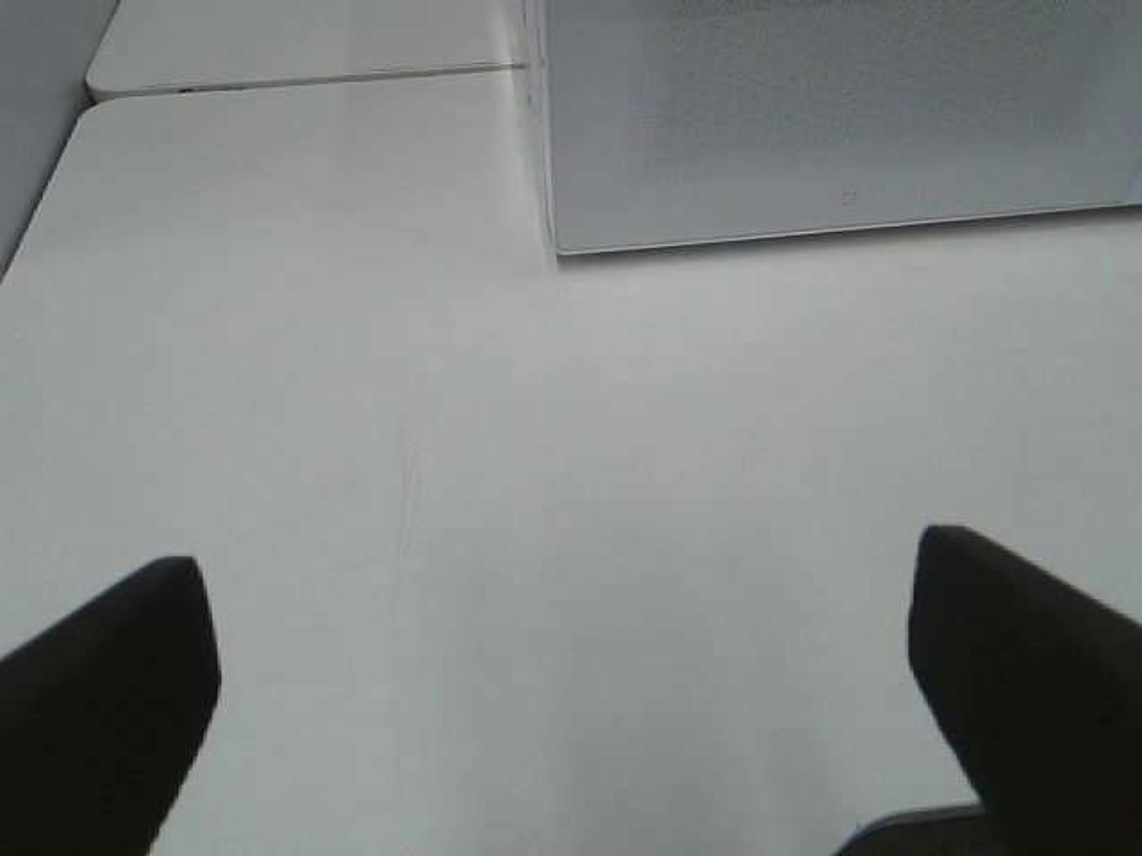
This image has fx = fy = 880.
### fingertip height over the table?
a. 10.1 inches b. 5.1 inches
a.

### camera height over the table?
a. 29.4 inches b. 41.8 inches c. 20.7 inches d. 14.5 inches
d.

